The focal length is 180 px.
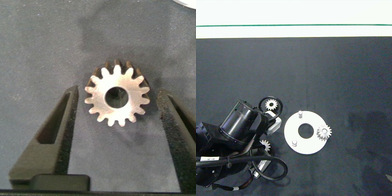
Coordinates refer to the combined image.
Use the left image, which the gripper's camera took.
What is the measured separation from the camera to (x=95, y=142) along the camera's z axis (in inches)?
6.21

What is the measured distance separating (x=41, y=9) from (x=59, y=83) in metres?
0.053

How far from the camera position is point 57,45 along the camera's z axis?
0.128m

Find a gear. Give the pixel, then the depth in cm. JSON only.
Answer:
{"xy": [117, 100], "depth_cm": 12.3}

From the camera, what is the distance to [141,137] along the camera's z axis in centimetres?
15.2

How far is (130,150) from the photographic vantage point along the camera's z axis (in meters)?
0.158

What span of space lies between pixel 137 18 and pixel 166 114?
66 millimetres

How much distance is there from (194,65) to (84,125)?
0.322 ft

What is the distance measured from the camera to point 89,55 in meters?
0.128

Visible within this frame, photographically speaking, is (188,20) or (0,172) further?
(0,172)

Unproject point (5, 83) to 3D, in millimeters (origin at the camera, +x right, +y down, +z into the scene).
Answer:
(-73, -12, 142)

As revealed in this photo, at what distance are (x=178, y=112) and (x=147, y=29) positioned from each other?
0.060m

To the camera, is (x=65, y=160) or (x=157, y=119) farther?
(x=157, y=119)

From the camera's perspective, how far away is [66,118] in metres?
0.092

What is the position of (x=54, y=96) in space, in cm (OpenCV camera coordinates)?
(-3.5, -0.2, 14.3)

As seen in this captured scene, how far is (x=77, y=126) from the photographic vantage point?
15.3 centimetres

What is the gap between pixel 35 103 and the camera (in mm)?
147

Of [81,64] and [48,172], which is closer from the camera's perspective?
[48,172]
